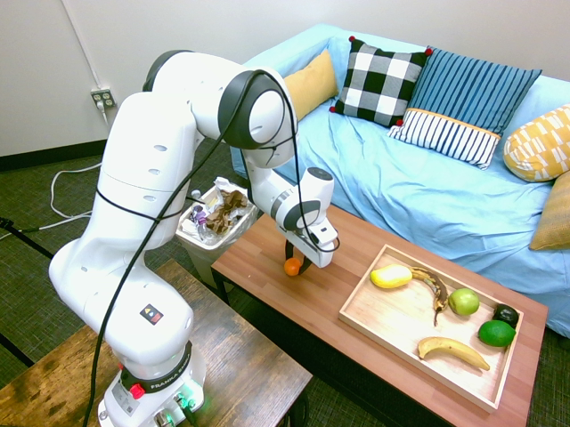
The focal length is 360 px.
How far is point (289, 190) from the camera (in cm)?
86.4
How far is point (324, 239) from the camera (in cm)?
93.7
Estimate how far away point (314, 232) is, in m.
0.943
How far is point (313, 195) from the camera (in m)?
0.859
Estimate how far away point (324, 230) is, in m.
0.953
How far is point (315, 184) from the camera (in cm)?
86.5
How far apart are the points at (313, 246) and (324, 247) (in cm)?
4.8
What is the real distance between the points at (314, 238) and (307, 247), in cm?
6.7
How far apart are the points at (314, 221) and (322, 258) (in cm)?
13.6
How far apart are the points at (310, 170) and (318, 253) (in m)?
0.238
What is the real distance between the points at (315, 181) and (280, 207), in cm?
10.7
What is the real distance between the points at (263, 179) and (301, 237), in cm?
24.6
